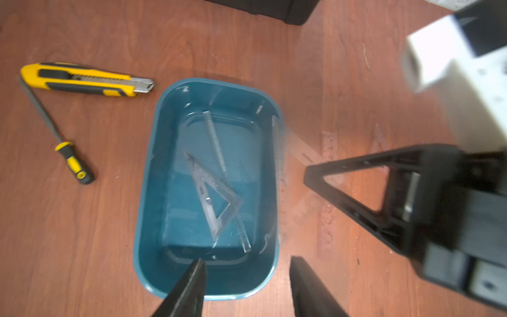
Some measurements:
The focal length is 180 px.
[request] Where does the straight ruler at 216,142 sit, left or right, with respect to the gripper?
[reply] left
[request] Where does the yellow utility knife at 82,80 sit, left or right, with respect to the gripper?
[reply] left
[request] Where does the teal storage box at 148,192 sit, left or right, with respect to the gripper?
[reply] left
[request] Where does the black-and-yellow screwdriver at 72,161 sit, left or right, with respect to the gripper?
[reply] left
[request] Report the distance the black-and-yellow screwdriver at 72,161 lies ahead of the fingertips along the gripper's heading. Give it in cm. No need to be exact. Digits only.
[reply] 15
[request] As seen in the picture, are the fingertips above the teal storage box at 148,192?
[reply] no
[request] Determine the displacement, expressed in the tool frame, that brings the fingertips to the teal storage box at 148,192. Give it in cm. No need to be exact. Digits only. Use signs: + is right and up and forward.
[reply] (-12, -4, 11)
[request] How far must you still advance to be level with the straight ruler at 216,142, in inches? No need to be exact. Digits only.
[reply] 8
